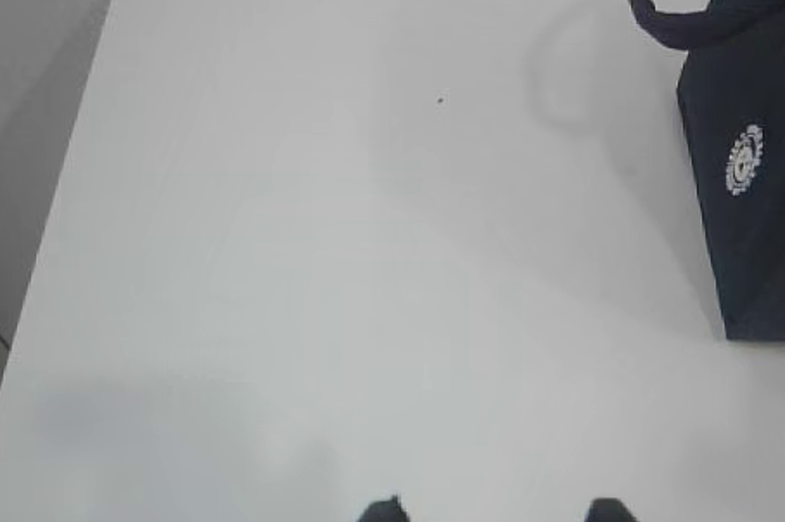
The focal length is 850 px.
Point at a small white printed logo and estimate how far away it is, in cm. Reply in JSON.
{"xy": [742, 159], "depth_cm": 43.8}
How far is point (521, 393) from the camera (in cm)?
43.8
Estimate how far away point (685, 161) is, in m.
0.530
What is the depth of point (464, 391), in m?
0.440
